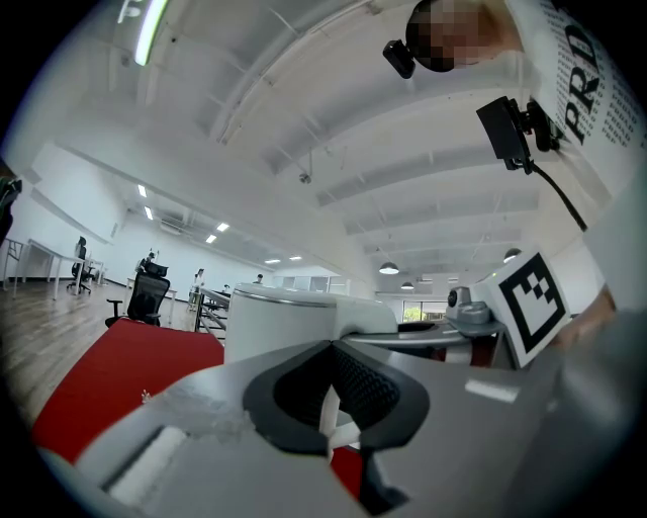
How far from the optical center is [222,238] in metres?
4.619

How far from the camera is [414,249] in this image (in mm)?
4438

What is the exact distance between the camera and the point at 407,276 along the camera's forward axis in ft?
18.068

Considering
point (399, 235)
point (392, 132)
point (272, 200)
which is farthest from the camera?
point (399, 235)

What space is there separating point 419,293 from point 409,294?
35.1cm

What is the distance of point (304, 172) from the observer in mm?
1945

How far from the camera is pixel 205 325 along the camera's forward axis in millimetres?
1361

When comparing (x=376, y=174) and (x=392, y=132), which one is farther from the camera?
(x=376, y=174)

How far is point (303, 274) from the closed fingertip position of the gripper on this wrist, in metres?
5.300

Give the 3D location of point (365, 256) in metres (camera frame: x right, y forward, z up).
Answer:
(1.466, 5.525, 0.259)

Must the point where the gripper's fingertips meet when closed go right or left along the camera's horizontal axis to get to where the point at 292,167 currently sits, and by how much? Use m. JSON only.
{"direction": "left", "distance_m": 0.611}

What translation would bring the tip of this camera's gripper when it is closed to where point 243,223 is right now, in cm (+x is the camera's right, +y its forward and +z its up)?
(-137.7, 219.7, 72.5)

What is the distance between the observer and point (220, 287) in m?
4.830

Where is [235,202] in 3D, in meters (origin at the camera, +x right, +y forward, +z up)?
(-1.469, 2.167, 0.985)

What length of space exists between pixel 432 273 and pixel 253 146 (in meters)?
6.140

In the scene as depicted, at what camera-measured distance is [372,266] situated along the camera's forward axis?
600.3 cm

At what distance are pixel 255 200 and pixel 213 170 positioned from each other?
0.851 meters

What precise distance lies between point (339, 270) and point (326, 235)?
3.723 ft

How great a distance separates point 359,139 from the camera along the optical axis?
6.498 feet

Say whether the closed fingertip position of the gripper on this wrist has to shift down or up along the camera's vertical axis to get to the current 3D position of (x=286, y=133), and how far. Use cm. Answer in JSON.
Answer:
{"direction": "up", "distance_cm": 209.0}

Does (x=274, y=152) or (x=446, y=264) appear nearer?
(x=274, y=152)

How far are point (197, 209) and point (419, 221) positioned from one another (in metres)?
4.522

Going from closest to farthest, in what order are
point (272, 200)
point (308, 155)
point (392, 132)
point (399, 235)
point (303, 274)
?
point (392, 132) → point (308, 155) → point (272, 200) → point (399, 235) → point (303, 274)

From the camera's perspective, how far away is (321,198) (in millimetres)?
3545

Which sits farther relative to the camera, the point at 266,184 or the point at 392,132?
the point at 266,184

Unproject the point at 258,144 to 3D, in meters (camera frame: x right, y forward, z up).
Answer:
(-1.152, 2.092, 2.043)

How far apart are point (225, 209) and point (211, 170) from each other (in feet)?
2.237
